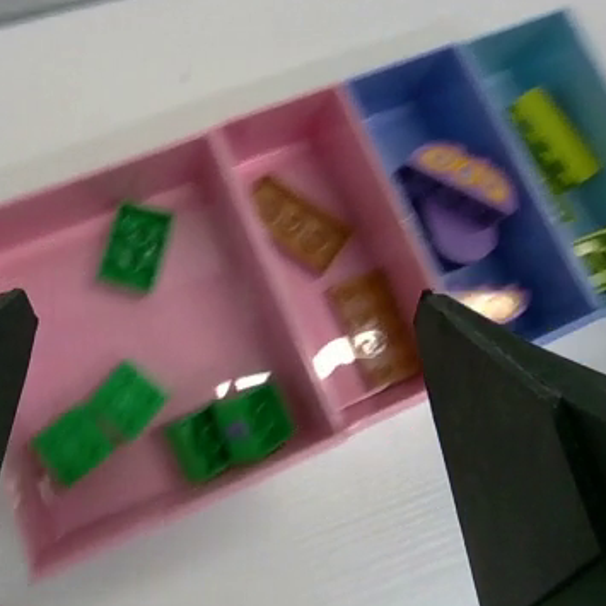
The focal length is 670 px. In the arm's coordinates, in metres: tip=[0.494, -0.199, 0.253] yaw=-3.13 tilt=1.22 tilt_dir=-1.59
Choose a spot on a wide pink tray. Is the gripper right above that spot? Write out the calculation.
Wide pink tray: at (41, 292)
Where the gripper would land: (198, 400)
Error right in the image ≈ -0.089 m
Error up in the image ≈ 0.059 m
Image right, in the arm's axes = (cos(yaw), sin(yaw)) = (cos(-3.13), sin(-3.13)) = (-1.000, -0.012)
Image up, in the arm's axes = (-sin(yaw), cos(yaw)) = (0.012, -1.000)
Move = error right × image right + error up × image up = -0.089 × (-1.000, -0.012) + 0.059 × (0.012, -1.000) = (0.090, -0.058) m
Goal = tip + move = (0.494, -0.199) + (0.090, -0.058) = (0.584, -0.257) m
Length of the move = √(0.090² + (-0.058)²) = 0.107 m
Lined up (within 0.02 m)? 0.107 ≥ 0.02, so no
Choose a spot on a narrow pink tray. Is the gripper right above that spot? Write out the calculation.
Narrow pink tray: at (253, 154)
Where the gripper would land: (198, 400)
Error right in the image ≈ 0.031 m
Error up in the image ≈ 0.143 m
Image right, in the arm's axes = (cos(yaw), sin(yaw)) = (cos(-3.13), sin(-3.13)) = (-1.000, -0.012)
Image up, in the arm's axes = (-sin(yaw), cos(yaw)) = (0.012, -1.000)
Move = error right × image right + error up × image up = 0.031 × (-1.000, -0.012) + 0.143 × (0.012, -1.000) = (-0.029, -0.143) m
Goal = tip + move = (0.494, -0.199) + (-0.029, -0.143) = (0.465, -0.342) m
Length of the move = √((-0.029)² + (-0.143)²) = 0.146 m
Lined up (within 0.02 m)? 0.146 ≥ 0.02, so no
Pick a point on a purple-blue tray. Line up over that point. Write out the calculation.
Purple-blue tray: at (381, 110)
Where the gripper would land: (198, 400)
Error right in the image ≈ 0.112 m
Error up in the image ≈ 0.178 m
Image right, in the arm's axes = (cos(yaw), sin(yaw)) = (cos(-3.13), sin(-3.13)) = (-1.000, -0.012)
Image up, in the arm's axes = (-sin(yaw), cos(yaw)) = (0.012, -1.000)
Move = error right × image right + error up × image up = 0.112 × (-1.000, -0.012) + 0.178 × (0.012, -1.000) = (-0.110, -0.179) m
Goal = tip + move = (0.494, -0.199) + (-0.110, -0.179) = (0.384, -0.378) m
Length of the move = √((-0.110)² + (-0.179)²) = 0.210 m
Lined up before the move (within 0.02 m)? 0.210 ≥ 0.02, so no
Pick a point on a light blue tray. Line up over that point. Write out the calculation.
Light blue tray: at (536, 69)
Where the gripper would land: (198, 400)
Error right in the image ≈ 0.210 m
Error up in the image ≈ 0.202 m
Image right, in the arm's axes = (cos(yaw), sin(yaw)) = (cos(-3.13), sin(-3.13)) = (-1.000, -0.012)
Image up, in the arm's axes = (-sin(yaw), cos(yaw)) = (0.012, -1.000)
Move = error right × image right + error up × image up = 0.210 × (-1.000, -0.012) + 0.202 × (0.012, -1.000) = (-0.208, -0.205) m
Goal = tip + move = (0.494, -0.199) + (-0.208, -0.205) = (0.286, -0.404) m
Length of the move = √((-0.208)² + (-0.205)²) = 0.292 m
Lined up before the move (within 0.02 m)? 0.292 ≥ 0.02, so no
